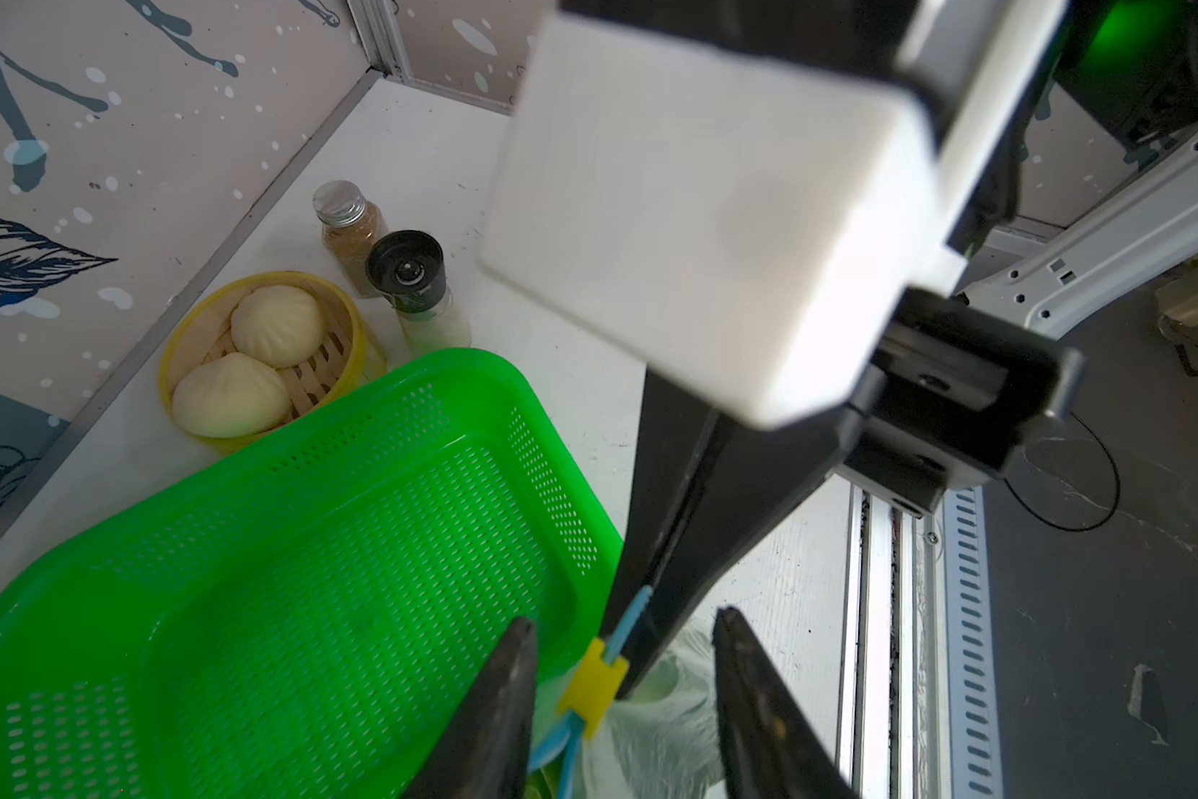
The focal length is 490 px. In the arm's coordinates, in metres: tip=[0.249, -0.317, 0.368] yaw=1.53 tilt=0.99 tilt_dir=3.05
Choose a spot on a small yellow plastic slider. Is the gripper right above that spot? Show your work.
Small yellow plastic slider: pixel (596, 685)
Spot straight below the gripper: (616, 634)
Error right in the picture ≈ -0.005 m
Error up in the picture ≈ -0.009 m
Picture right, in the arm's axes = (cos(yaw), sin(yaw)) = (cos(1.53), sin(1.53)) = (0.041, 0.999)
Picture up, in the arm's axes = (-sin(yaw), cos(yaw)) = (-0.999, 0.041)
Move = error right × picture right + error up × picture up = -0.005 × (0.041, 0.999) + (-0.009) × (-0.999, 0.041) = (0.009, -0.005) m
Target = tip + move = (0.249, -0.317) + (0.009, -0.005) = (0.258, -0.322) m
Distance to move = √(0.009² + (-0.005)²) = 0.010 m
Lined up (within 0.02 m)? 0.010 < 0.02, so yes
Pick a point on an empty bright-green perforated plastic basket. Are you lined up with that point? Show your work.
Empty bright-green perforated plastic basket: pixel (350, 548)
Spot straight below the gripper: (616, 634)
Error right in the picture ≈ -0.209 m
Error up in the picture ≈ 0.073 m
Picture right, in the arm's axes = (cos(yaw), sin(yaw)) = (cos(1.53), sin(1.53)) = (0.041, 0.999)
Picture up, in the arm's axes = (-sin(yaw), cos(yaw)) = (-0.999, 0.041)
Move = error right × picture right + error up × picture up = -0.209 × (0.041, 0.999) + 0.073 × (-0.999, 0.041) = (-0.081, -0.206) m
Target = tip + move = (0.249, -0.317) + (-0.081, -0.206) = (0.168, -0.523) m
Distance to move = √((-0.081)² + (-0.206)²) = 0.221 m
Lined up (within 0.02 m)? 0.221 ≥ 0.02, so no
